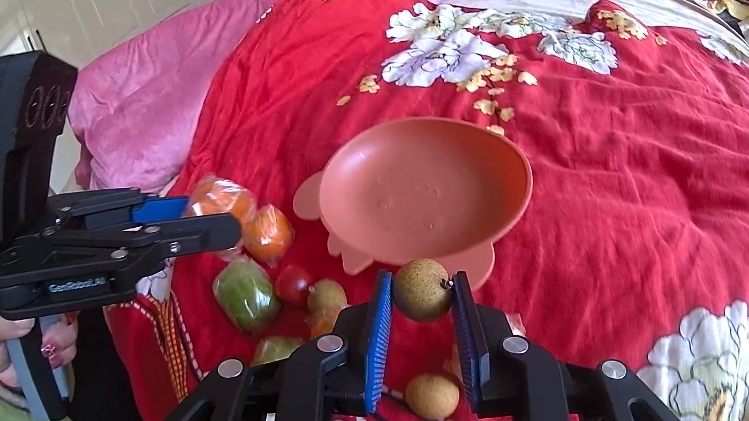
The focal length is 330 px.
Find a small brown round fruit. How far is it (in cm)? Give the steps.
Position in the image: (423, 289)
Opposite edges: (422, 259), (422, 322)
Size in pixels = 322 - 259 = 63 px
Actual size: about 2.3 cm
Distance = focal length * actual size / size in pixels = 330 * 2.3 / 63 = 12.0 cm
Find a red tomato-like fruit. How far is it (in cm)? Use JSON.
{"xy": [293, 283], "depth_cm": 20.3}
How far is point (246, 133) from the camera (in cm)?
36.7
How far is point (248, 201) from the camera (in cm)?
16.4
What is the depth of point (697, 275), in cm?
13.7
